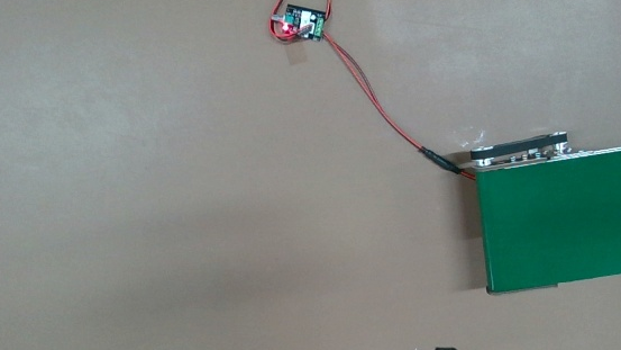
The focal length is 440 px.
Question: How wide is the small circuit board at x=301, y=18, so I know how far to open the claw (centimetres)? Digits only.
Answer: 4.8

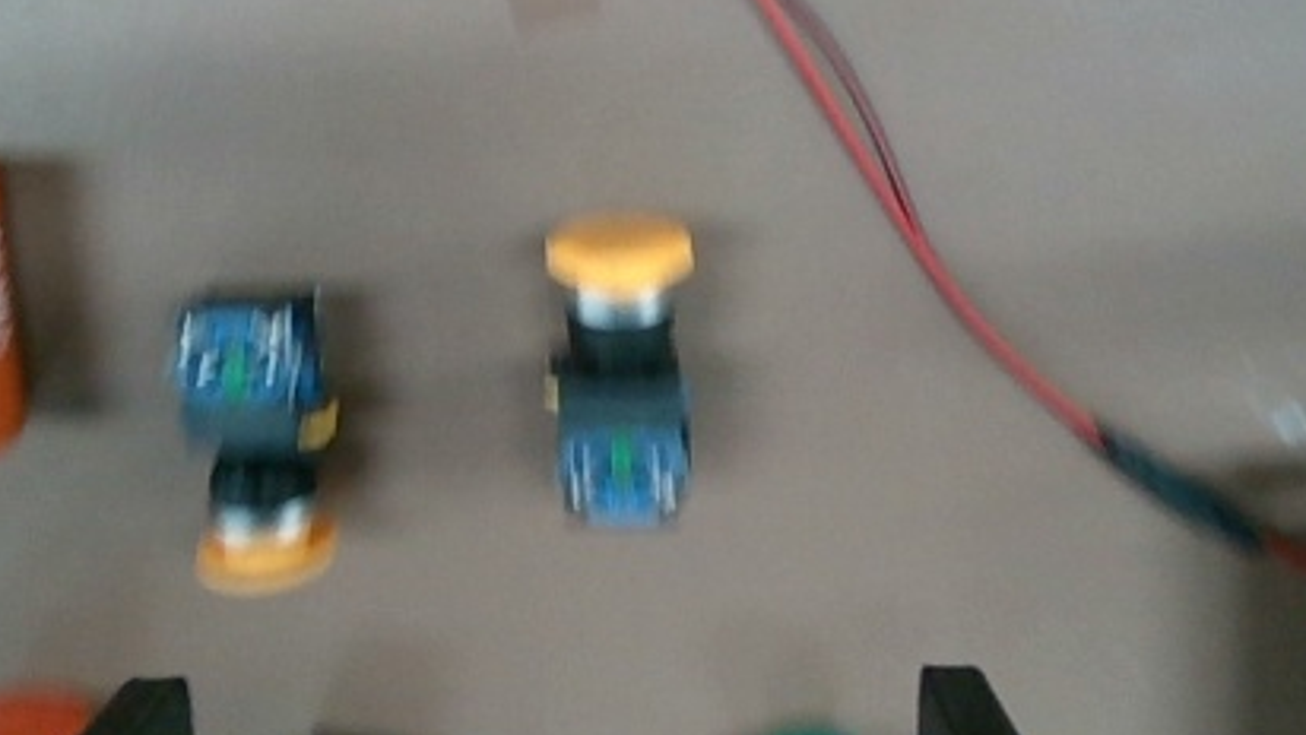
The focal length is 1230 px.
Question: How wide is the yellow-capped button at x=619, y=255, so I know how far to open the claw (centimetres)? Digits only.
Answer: 3.8

